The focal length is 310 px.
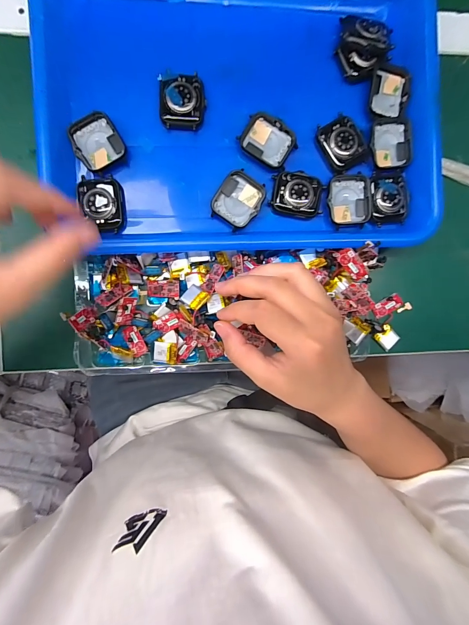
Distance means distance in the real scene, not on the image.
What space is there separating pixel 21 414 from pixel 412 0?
91.2 centimetres

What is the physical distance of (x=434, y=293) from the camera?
1.294 ft

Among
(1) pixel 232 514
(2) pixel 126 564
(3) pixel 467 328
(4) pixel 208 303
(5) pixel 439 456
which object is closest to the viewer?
(2) pixel 126 564

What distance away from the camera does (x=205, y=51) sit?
0.271 meters

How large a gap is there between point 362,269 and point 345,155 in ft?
0.330

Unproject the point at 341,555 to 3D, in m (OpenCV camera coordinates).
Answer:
(0.067, 0.152, 0.197)

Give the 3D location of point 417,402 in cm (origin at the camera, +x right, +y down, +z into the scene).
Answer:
(42.7, 21.0, 73.5)

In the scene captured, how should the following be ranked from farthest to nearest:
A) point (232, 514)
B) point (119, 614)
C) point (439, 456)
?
point (439, 456), point (232, 514), point (119, 614)

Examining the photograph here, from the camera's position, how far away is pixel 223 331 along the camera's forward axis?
0.231m

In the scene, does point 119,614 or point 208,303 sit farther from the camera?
point 208,303

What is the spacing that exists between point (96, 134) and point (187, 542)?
31.2 centimetres

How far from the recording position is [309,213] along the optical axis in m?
0.276

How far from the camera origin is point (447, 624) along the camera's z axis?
172mm

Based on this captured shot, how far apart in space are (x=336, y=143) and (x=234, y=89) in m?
0.101

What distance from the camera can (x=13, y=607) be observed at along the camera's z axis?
171mm

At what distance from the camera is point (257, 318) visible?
20.8 centimetres

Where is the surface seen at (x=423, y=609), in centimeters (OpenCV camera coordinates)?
(10.8, 16.9, 17.9)

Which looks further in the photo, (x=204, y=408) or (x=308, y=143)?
(x=204, y=408)

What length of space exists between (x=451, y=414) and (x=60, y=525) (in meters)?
0.751

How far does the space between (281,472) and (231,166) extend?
26.9cm

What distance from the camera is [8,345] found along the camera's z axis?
0.283 metres

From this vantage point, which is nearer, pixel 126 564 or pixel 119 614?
pixel 119 614

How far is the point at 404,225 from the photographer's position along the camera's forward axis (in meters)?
0.284
